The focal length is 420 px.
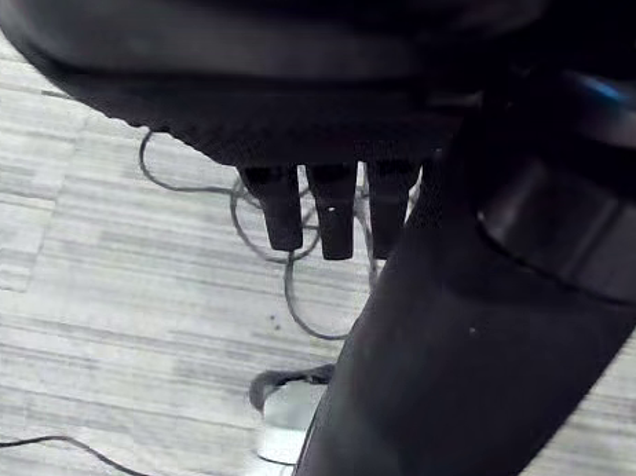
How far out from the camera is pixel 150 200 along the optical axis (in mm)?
699

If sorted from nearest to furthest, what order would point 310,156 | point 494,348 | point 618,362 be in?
point 494,348 < point 310,156 < point 618,362

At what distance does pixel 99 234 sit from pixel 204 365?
258 mm

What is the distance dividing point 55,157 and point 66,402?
14.77 inches

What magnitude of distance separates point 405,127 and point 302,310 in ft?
1.950

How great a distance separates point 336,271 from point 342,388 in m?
0.584

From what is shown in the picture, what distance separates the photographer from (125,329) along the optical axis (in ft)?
2.095

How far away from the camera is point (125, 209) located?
2.277ft

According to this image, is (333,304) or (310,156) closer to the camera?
(310,156)

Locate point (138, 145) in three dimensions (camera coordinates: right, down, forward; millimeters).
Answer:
(-286, -148, 728)

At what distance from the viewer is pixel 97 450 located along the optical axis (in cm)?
59.2

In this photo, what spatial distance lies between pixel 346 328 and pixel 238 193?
0.918ft

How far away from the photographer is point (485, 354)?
56mm

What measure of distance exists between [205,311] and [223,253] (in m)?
0.093

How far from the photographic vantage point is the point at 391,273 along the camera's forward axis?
67 mm

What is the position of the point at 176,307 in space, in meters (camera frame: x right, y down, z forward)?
(-0.208, 0.106, 0.647)

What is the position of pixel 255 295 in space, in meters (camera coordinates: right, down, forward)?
(-0.095, 0.089, 0.651)

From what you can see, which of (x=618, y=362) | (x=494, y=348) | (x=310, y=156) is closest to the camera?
(x=494, y=348)

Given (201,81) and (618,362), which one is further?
(618,362)

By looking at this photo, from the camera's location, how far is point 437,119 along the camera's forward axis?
62mm

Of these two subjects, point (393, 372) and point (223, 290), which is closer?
point (393, 372)

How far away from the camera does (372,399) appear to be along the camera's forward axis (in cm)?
7.2

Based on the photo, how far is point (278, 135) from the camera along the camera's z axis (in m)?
0.072
